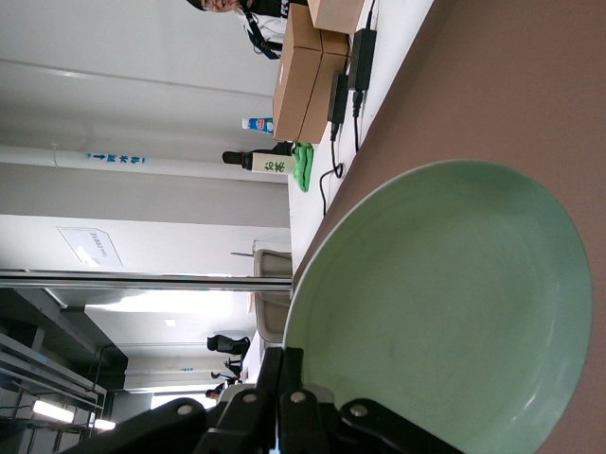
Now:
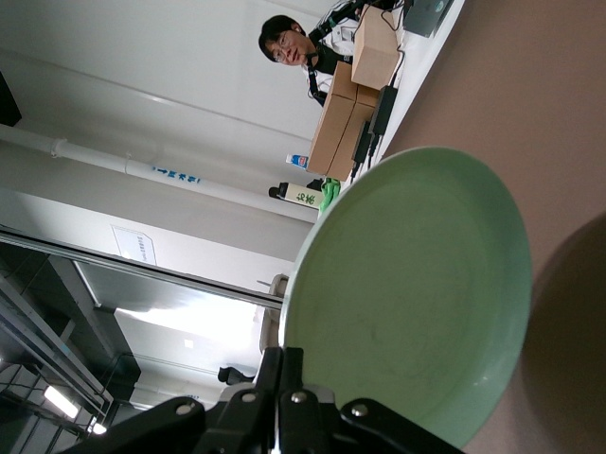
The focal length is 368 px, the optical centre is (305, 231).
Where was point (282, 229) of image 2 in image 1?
[245, 194]
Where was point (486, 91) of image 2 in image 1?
[567, 38]
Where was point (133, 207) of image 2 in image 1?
[76, 202]
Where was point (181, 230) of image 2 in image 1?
[137, 216]
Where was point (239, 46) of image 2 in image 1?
out of view
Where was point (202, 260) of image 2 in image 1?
[167, 243]
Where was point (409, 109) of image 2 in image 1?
[405, 61]
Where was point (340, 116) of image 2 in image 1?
[306, 72]
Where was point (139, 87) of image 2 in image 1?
[45, 62]
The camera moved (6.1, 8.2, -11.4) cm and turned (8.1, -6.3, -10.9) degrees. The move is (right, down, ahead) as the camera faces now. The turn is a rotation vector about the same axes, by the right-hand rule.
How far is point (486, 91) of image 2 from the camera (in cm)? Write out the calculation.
Same point in image 1: (567, 38)
Lens distortion: small
Without the rotation = (567, 38) rotated by (-8.1, 6.3, 10.9) degrees = (646, 143)
Disparity in x = 646 - 486 = 160 px
Pixels from centre = 646 - 305 = 341 px
Depth = (focal length * move right - pixels from centre * move ahead) / disparity = (368 * 6.1 - 341 * (-11.4)) / 160 = (2244.8 - (-3887.4)) / 160 = 6132.2 / 160 = 38.3 cm
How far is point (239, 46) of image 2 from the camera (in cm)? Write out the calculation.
Same point in image 1: out of view, so can't triangulate
Depth ≈ 232.5 cm
